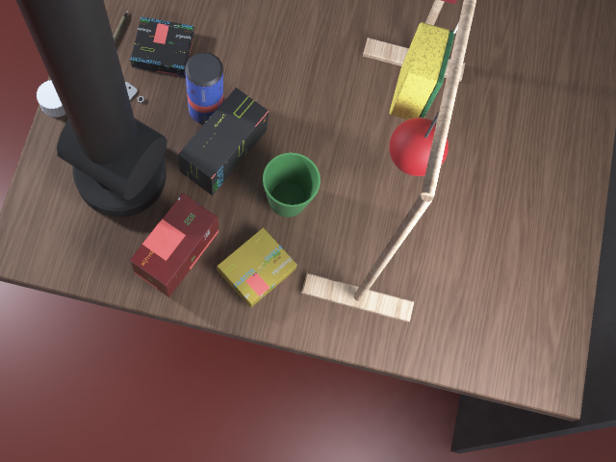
1. How far away from the viewer does the point at (302,191) sit? [feet]
4.2 feet
2. From this vantage point, how far off is the box at pixel (223,141)? [feet]
4.0 feet
3. Less than 5 feet from the camera: is that where the ball at pixel (413,146) is?
yes
4. Is the point at (70,119) less than 8 feet from the camera?
yes
5. Quick check: how far is the point at (447,32) from the ball at pixel (413,146)? [feet]
0.4 feet
